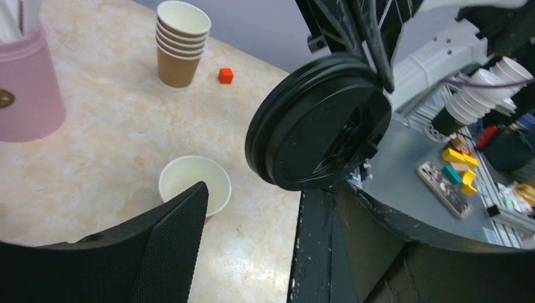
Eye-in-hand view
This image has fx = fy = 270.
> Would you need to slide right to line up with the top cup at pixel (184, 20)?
no
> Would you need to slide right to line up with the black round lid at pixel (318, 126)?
yes
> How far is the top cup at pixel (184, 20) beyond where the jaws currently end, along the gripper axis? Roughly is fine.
roughly 38 cm
